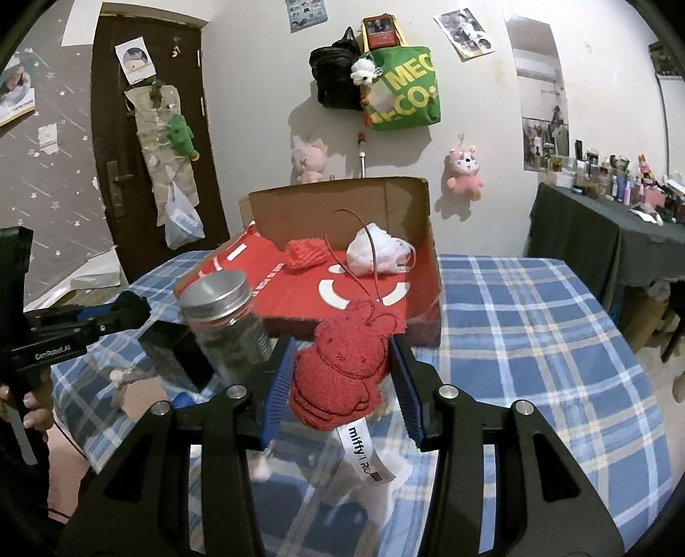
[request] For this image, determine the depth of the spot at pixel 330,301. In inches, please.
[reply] About 14.5 inches.
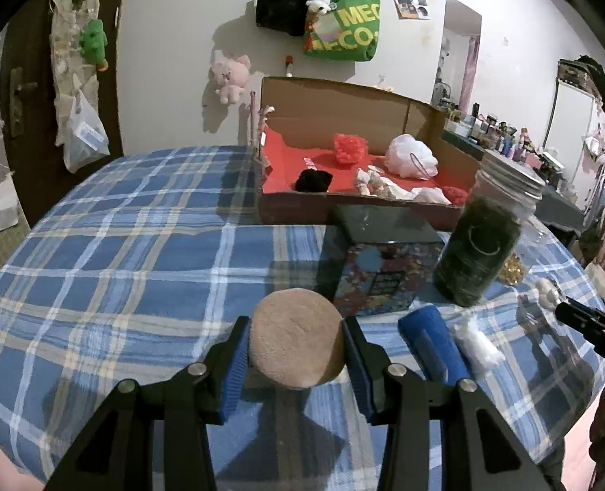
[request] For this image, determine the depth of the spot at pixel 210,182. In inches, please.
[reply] About 12.2 inches.
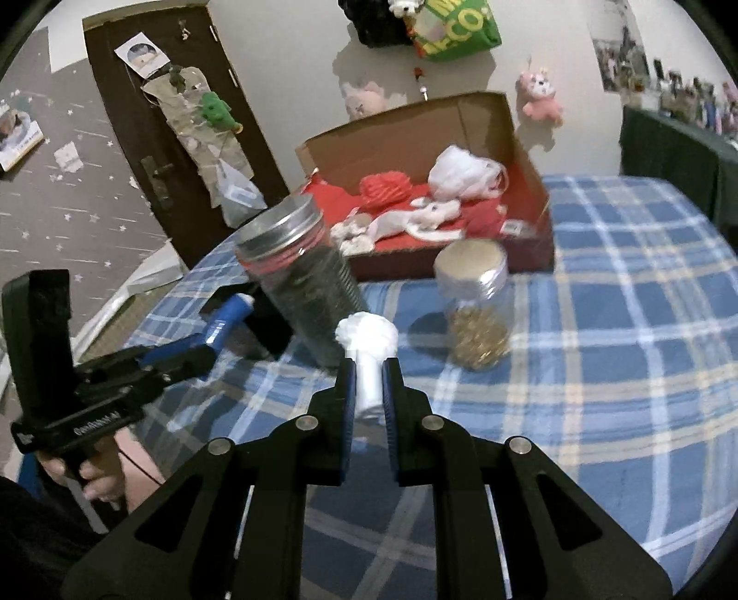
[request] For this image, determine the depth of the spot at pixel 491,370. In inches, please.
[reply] About 6.7 inches.
